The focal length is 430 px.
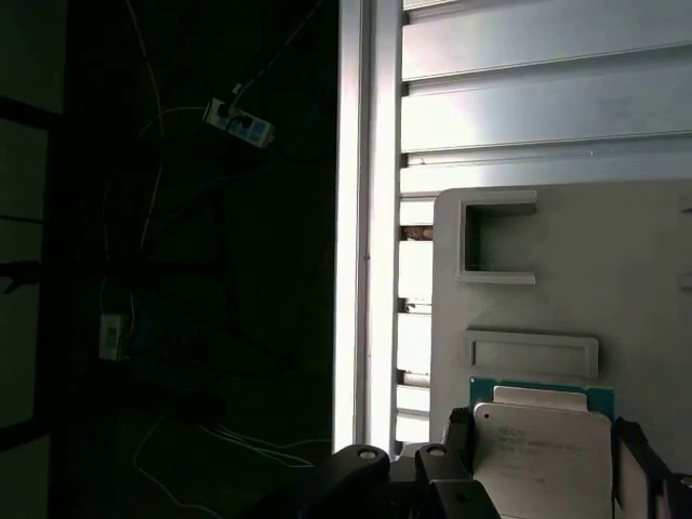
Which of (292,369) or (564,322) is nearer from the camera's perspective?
(564,322)

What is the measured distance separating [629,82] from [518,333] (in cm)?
11.5

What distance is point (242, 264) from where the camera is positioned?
114.2 centimetres

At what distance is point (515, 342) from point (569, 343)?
21 mm

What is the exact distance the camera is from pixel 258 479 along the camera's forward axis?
1.123 m

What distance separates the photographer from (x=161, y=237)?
1240mm

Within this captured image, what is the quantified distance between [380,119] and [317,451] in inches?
39.44

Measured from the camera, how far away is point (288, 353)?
3.578 feet

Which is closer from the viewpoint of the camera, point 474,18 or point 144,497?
point 474,18

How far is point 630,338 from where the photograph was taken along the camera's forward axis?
0.558 ft

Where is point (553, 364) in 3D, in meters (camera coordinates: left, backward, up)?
(-0.088, -0.180, -0.041)

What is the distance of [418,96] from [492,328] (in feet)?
0.374

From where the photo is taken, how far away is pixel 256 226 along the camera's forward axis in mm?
1126

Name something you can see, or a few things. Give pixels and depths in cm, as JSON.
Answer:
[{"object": "cpu", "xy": [541, 455], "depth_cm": 12.9}]

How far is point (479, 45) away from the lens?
198 mm

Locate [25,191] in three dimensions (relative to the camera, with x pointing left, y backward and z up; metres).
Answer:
(0.952, -1.266, 0.227)

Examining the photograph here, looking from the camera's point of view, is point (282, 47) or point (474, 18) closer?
point (474, 18)

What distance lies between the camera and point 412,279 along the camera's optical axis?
206mm
